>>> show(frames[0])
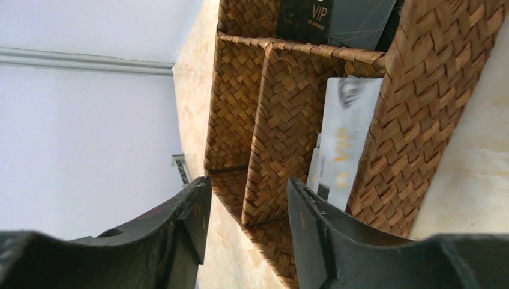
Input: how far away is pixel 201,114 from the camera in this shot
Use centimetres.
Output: 53.2 centimetres
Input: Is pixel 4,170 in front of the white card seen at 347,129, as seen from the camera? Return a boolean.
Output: False
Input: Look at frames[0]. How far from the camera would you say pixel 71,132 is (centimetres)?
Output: 61.7 centimetres
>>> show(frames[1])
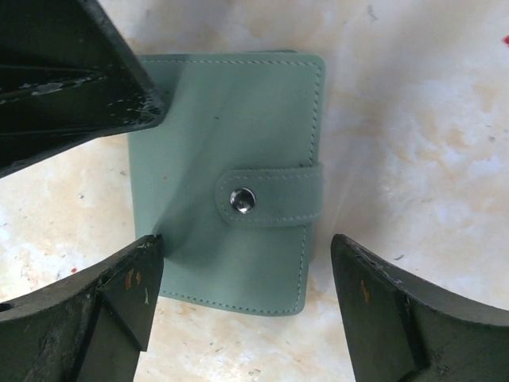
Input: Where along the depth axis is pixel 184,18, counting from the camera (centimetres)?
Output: 13.9 centimetres
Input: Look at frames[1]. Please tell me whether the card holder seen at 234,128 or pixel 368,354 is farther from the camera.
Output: The card holder seen at 234,128
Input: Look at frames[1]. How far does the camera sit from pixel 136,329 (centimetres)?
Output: 11.2 centimetres
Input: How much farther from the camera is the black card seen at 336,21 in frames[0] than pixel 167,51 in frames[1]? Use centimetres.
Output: 6.3 centimetres
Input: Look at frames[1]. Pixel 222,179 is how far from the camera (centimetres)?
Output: 13.4 centimetres
